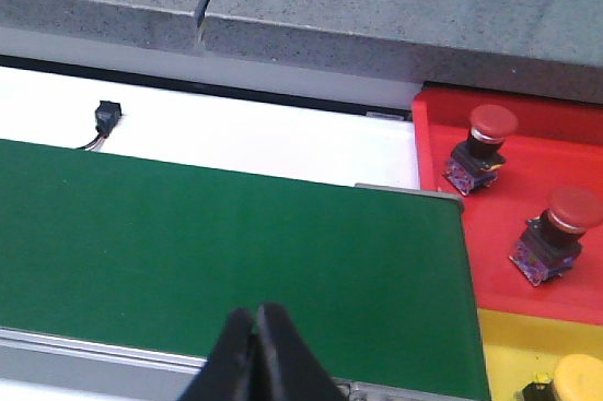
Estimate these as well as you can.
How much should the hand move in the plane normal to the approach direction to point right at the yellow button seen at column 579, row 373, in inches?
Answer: It's 6.9 in to the right and 4.8 in down.
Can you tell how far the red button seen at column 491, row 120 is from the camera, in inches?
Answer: The depth is 17.3 in.
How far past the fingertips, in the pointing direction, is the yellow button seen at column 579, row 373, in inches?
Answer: That'd be 5.9 in.
